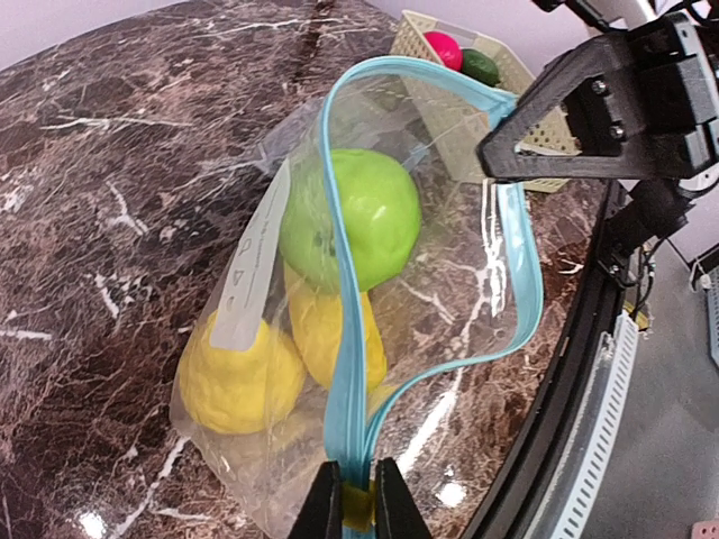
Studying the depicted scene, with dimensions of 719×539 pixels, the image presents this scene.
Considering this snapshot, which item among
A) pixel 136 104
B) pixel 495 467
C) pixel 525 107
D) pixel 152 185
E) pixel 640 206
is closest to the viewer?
pixel 525 107

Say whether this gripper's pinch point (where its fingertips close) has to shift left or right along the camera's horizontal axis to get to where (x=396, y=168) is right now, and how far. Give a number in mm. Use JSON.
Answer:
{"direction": "right", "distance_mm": 20}

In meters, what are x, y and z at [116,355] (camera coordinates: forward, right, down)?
(0.228, -0.161, 0.058)

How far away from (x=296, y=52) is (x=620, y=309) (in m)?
0.561

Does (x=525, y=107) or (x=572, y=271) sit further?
(x=572, y=271)

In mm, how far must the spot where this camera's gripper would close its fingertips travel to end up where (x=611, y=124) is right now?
167

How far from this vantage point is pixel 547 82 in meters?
0.135

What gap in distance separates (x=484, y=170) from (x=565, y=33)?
0.631 metres

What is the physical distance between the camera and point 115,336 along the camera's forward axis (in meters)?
0.234

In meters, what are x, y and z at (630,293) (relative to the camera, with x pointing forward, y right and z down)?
(0.454, 0.405, 0.032)

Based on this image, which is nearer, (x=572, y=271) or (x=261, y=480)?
(x=261, y=480)

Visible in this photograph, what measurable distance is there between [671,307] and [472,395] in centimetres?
47.5

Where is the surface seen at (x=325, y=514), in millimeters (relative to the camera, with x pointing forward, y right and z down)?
(66, -5, 48)

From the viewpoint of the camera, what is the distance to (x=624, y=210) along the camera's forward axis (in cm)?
46.3

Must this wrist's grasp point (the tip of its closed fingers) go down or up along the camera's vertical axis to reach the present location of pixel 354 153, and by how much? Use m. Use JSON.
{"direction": "up", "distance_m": 0.110}

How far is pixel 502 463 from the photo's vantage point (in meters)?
0.280

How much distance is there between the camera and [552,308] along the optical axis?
15.03 inches

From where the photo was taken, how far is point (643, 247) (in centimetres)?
50.1

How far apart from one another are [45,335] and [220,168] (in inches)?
8.17

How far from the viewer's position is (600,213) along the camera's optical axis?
0.529 m

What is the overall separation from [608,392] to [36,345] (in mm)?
537

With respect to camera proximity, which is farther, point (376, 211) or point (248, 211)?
point (248, 211)

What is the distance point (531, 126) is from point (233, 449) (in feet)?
0.783

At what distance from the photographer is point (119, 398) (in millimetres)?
216

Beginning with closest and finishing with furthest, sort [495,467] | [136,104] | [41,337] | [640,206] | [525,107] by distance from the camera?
[525,107] < [41,337] < [495,467] < [136,104] < [640,206]

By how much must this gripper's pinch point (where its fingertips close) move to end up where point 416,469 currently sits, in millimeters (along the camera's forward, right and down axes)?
(163, 46, 92)

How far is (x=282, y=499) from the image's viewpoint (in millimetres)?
213
